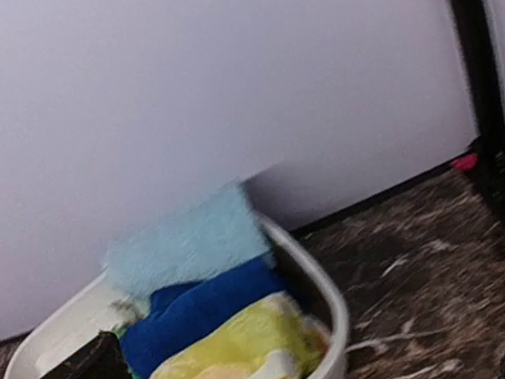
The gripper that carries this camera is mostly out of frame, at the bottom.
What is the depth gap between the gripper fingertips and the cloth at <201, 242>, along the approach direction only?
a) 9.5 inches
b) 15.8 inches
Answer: a)
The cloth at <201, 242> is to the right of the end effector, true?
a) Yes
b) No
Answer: b)
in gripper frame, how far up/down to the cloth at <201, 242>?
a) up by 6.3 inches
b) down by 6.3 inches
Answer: b)
